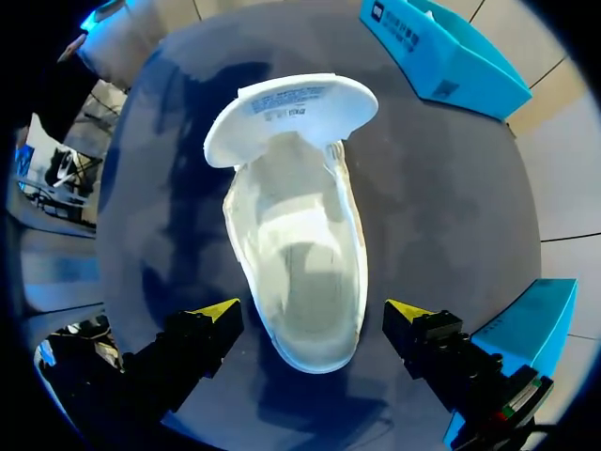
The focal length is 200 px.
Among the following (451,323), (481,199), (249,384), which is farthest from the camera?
(481,199)

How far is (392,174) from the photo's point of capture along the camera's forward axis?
23.2 cm

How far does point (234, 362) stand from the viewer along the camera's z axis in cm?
19.9

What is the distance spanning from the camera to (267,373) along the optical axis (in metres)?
0.20

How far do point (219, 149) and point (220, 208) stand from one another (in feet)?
0.54

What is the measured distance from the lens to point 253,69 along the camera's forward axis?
0.807 feet

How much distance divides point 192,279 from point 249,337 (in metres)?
0.10

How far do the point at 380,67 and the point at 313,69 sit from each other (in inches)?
5.10

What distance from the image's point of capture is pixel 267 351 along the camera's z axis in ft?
0.67

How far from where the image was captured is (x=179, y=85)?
24.1 cm

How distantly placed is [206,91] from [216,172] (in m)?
0.18

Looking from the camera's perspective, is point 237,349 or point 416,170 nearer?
point 237,349

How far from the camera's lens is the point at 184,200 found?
219mm

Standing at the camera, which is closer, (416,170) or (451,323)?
(451,323)

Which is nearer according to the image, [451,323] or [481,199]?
[451,323]

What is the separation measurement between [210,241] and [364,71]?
0.36 m

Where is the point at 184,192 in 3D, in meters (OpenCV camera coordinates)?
(-0.172, -0.052, 0.220)

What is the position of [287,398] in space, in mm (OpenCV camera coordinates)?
(-35, 228, 195)

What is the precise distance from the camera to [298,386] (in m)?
0.20

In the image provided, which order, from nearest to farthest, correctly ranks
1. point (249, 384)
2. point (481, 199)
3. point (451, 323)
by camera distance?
point (451, 323) < point (249, 384) < point (481, 199)

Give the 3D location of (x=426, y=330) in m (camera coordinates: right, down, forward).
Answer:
(0.045, 0.039, 0.062)

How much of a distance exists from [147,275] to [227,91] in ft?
1.01

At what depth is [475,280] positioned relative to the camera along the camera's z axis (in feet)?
0.73
